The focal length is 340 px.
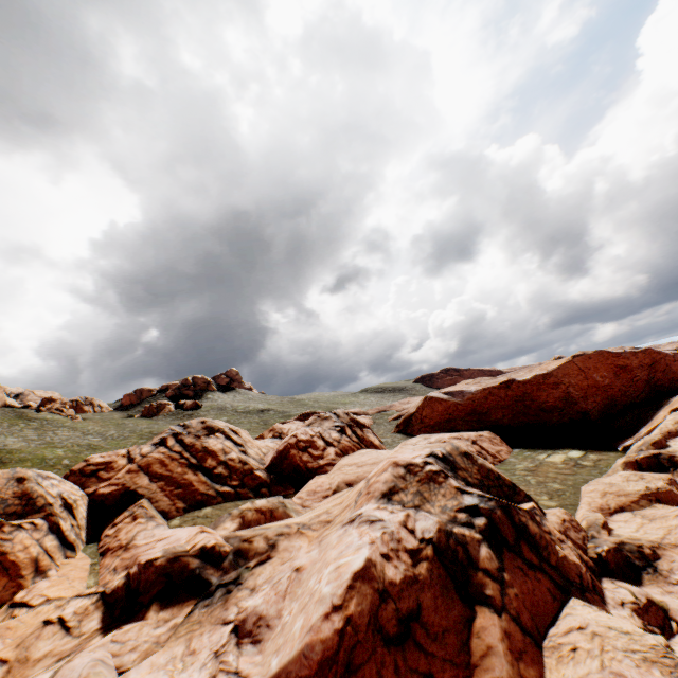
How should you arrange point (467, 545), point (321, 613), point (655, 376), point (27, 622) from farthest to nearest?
point (655, 376)
point (27, 622)
point (467, 545)
point (321, 613)

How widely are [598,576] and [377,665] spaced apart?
1219 centimetres

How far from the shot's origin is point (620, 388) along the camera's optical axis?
44.5m

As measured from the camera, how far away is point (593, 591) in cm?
1339

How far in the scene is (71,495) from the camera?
24656mm

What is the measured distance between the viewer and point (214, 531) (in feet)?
63.7

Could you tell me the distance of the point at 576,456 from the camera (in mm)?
33562

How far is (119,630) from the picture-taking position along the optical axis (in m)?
13.9

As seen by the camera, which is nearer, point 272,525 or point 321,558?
point 321,558

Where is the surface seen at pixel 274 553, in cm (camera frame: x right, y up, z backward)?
(-315, -1055, -1667)

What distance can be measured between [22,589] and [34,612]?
345 centimetres

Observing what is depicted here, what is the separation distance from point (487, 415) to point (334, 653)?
43240 mm

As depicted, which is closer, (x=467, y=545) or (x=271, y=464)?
(x=467, y=545)

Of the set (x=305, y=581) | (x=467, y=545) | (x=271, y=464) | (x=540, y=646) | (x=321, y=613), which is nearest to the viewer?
(x=321, y=613)

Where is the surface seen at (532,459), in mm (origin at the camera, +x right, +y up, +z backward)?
(19462, -12104, -34125)

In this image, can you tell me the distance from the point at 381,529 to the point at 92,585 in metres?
17.9

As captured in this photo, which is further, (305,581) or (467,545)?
(305,581)

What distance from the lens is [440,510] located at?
13992 millimetres

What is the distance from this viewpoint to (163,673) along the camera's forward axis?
1152 cm

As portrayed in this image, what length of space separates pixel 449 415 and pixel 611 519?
93.1ft

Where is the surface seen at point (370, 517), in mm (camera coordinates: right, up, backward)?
(1252, -7154, -13586)

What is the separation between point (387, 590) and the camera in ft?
33.0

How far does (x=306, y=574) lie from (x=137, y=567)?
884 cm
